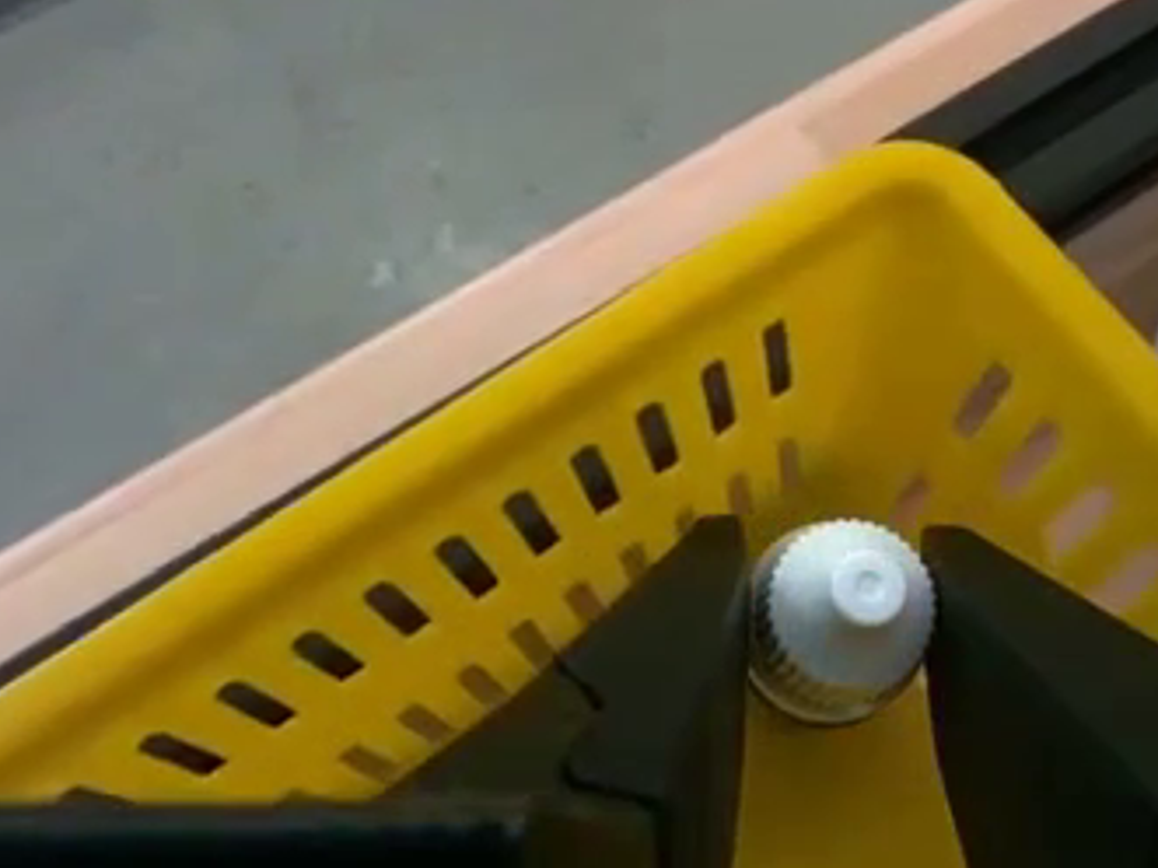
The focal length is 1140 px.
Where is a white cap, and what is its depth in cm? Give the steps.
Location: (841, 582)
Edges: (843, 519), (843, 722)
Apparent span = 722 − 519 = 203 px
Real span ≈ 1.8 cm
Depth = focal length × real span ÷ apparent span = 1140 × 1.8 ÷ 203 = 10.1 cm
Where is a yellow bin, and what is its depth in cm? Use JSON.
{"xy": [879, 365], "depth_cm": 12.1}
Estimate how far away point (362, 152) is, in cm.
115.7
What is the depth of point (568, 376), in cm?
9.4
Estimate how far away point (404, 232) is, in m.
1.122
